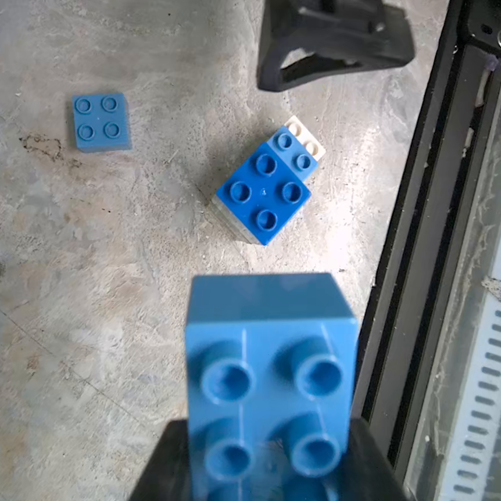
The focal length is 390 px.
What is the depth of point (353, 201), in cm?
30.1
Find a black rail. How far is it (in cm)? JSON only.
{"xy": [430, 197], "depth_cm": 31.0}
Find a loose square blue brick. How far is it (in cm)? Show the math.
Pixel: (102, 122)
Edge pixels: (72, 124), (128, 120)
Apparent size = sqrt((128 - 72)^2 + (124 - 120)^2) = 56 px
Real size: about 3.5 cm
Depth = focal length * real size / apparent size = 390 * 3.5 / 56 = 24.4 cm
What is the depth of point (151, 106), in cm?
27.8
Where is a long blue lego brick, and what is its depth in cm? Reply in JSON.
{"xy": [270, 373], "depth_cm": 6.7}
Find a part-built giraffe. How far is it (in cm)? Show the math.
Pixel: (264, 189)
Edge pixels: (233, 227), (316, 141)
Apparent size = sqrt((316 - 233)^2 + (227 - 141)^2) = 120 px
Real size: about 8.9 cm
Depth = focal length * real size / apparent size = 390 * 8.9 / 120 = 28.9 cm
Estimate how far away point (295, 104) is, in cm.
29.5
